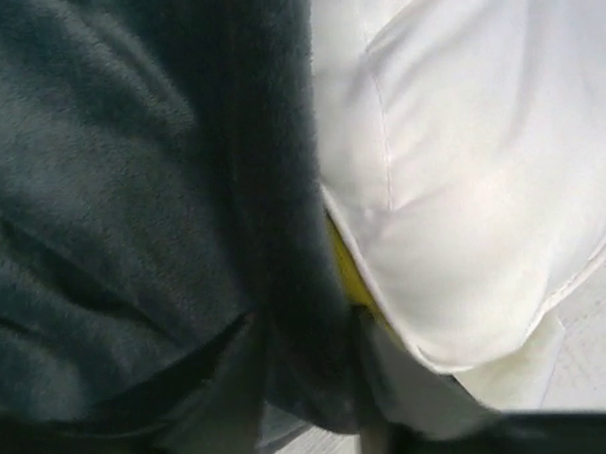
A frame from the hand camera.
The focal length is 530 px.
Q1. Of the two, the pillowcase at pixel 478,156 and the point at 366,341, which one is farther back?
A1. the pillowcase at pixel 478,156

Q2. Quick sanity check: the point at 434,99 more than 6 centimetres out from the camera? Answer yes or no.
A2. Yes

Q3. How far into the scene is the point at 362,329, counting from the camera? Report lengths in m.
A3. About 0.119 metres.

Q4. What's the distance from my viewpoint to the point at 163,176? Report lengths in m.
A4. That's 0.170 metres.

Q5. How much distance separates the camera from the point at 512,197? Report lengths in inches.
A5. It's about 5.4 inches away.

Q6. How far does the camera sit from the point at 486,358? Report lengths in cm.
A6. 14.6 centimetres or so.

